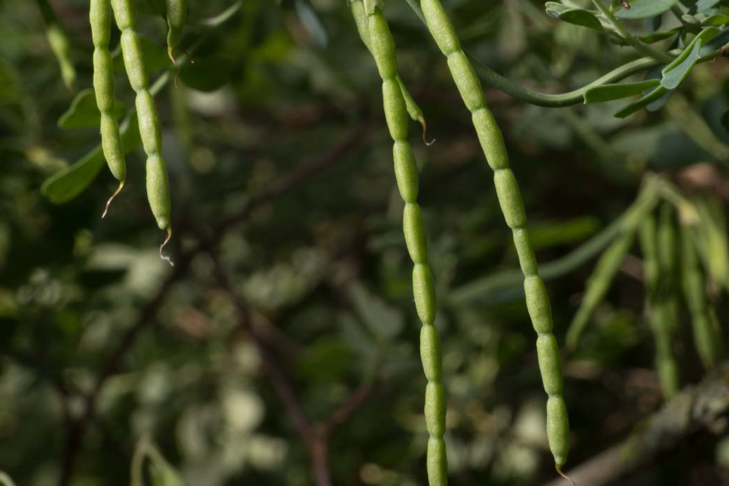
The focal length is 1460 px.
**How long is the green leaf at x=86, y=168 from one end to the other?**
0.7 inches

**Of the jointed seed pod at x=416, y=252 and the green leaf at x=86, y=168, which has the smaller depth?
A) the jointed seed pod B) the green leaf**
A)

